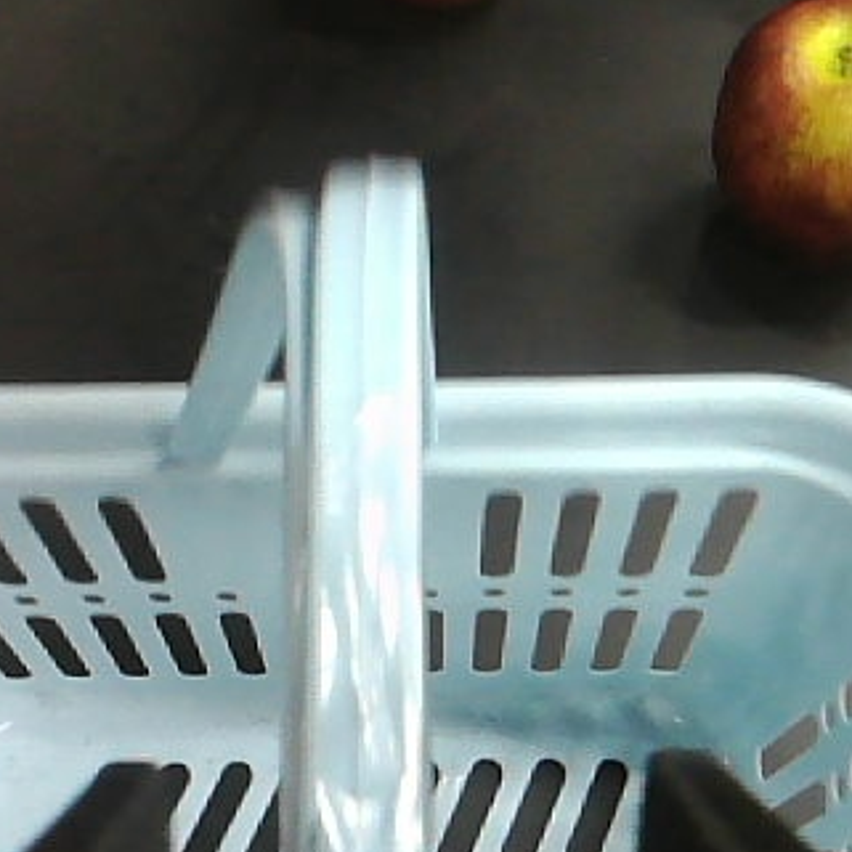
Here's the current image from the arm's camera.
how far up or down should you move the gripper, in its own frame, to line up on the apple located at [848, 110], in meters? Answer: Go 0.039 meters up.
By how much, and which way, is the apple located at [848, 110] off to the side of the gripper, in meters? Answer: I'd say 0.130 meters right.
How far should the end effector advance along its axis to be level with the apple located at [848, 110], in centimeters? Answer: Around 28.8 centimeters forward.
